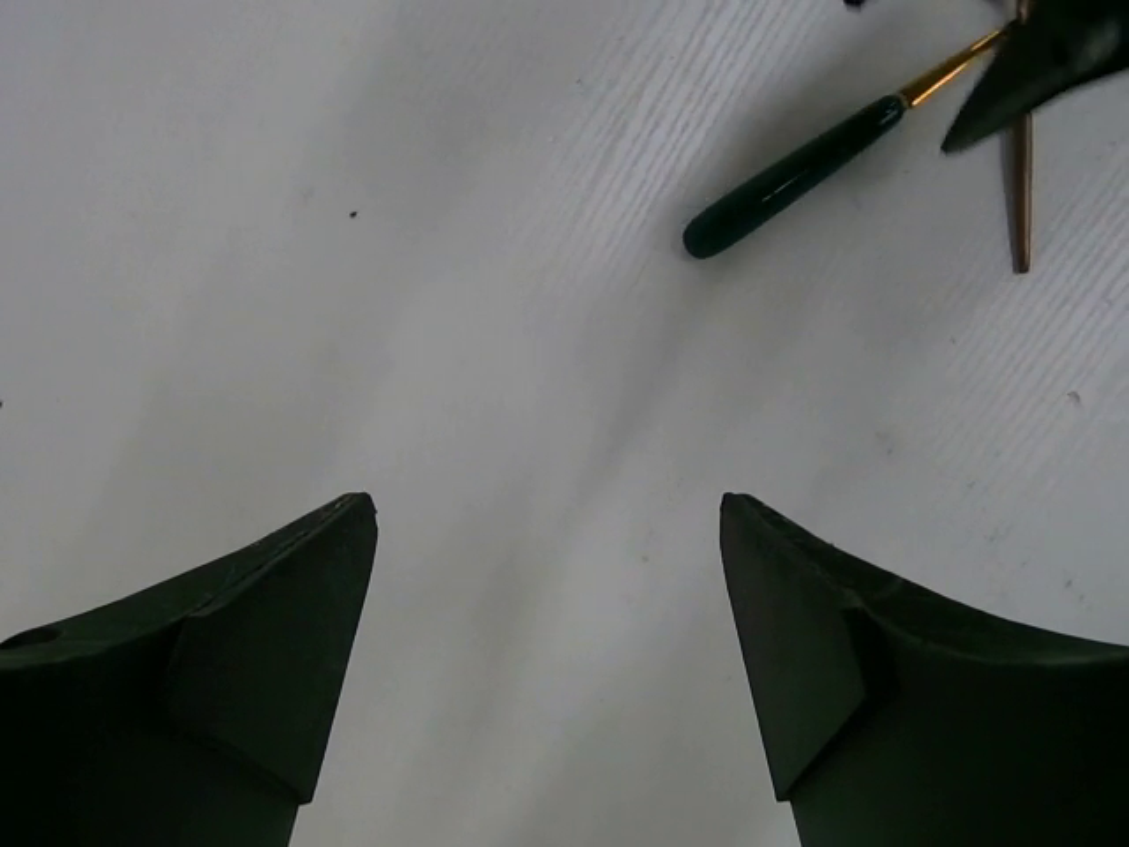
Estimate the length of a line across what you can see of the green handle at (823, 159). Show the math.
Actual span ≈ 8.7 cm
Edges: (687, 247), (905, 107)
Span in pixels = √((905 - 687)² + (247 - 107)²) = 259 px
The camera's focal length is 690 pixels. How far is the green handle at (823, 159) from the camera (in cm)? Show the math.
Depth = focal length × actual span / span in pixels = 690 × 8.7 / 259 = 23.2 cm
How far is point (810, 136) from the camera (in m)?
0.243
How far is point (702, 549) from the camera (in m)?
0.258
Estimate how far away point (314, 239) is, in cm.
27.2
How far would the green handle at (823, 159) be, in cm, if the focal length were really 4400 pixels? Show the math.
Depth = focal length × actual span / span in pixels = 4400 × 8.7 / 259 = 147.8 cm
